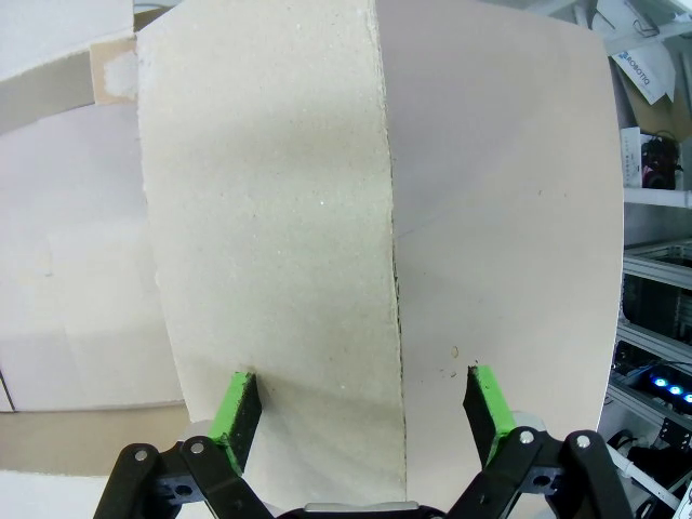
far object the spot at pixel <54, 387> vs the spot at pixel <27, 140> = The spot at pixel <54, 387>
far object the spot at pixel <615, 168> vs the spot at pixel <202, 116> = The spot at pixel <615, 168>
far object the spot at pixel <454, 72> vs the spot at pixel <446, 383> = The spot at pixel <446, 383>
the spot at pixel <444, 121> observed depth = 0.273 meters
